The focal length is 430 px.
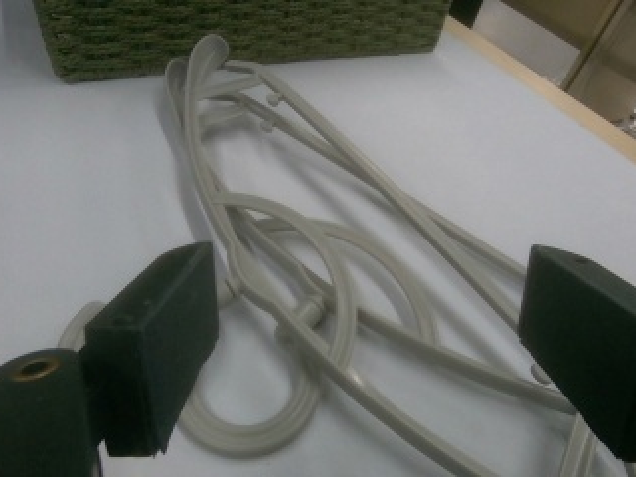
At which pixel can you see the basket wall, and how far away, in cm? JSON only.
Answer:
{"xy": [237, 30], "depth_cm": 36.4}

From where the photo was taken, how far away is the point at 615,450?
72mm

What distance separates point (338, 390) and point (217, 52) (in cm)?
28.2

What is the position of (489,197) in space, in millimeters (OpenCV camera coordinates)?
(125, -30, 311)

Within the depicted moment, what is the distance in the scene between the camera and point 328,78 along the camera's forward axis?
1.305 ft

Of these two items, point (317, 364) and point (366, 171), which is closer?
point (317, 364)

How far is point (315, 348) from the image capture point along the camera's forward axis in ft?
0.64

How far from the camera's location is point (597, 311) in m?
0.08

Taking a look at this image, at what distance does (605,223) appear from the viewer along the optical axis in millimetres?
309

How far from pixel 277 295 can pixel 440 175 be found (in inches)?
6.69

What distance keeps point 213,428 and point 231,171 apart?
16.7 cm

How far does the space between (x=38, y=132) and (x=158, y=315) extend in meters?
0.28

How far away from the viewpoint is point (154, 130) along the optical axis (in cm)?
30.5

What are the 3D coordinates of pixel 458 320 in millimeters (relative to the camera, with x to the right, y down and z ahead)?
(76, 45, 231)

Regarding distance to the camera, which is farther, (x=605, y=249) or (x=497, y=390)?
(x=605, y=249)

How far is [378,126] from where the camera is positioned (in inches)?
13.99

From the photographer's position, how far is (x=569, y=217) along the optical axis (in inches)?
12.13
